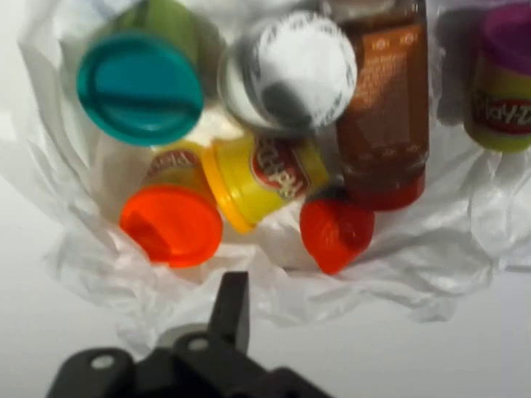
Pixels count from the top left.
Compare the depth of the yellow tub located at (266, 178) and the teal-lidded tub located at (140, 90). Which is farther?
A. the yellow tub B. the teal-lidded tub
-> A
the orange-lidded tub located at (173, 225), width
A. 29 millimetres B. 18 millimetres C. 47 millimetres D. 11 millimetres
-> C
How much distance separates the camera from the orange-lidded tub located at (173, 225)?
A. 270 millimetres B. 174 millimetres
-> A
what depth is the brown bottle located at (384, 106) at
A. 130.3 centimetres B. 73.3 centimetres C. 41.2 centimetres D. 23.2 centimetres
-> D
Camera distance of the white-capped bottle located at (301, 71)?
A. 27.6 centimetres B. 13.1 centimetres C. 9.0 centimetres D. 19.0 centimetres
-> D
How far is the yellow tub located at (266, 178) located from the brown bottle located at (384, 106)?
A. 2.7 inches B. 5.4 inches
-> A
